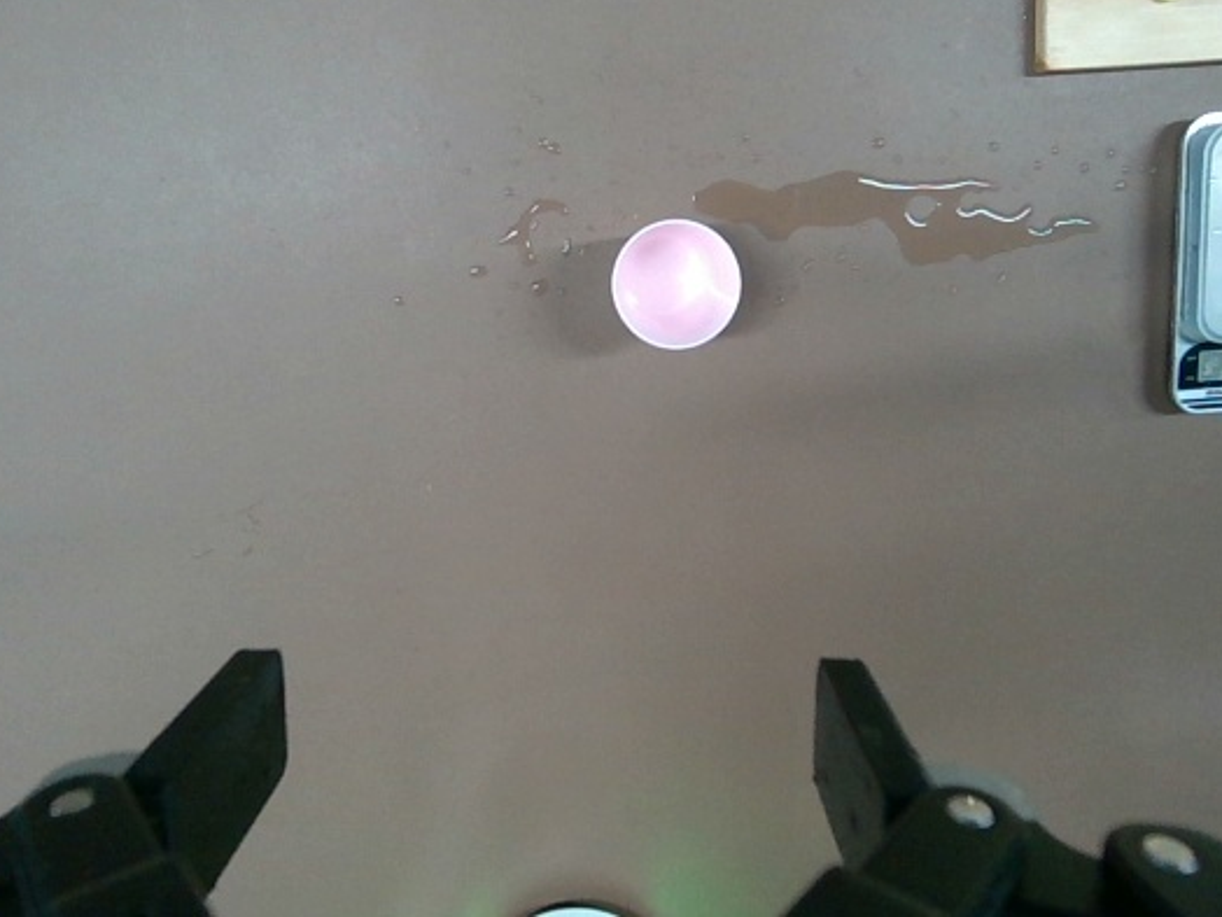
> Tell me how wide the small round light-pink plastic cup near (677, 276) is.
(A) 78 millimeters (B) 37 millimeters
A
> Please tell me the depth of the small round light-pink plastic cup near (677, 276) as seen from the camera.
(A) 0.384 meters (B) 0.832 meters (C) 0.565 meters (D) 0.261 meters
C
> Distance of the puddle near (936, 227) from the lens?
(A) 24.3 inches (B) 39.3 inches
A
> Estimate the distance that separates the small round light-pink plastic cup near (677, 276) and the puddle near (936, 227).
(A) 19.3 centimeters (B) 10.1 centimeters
A
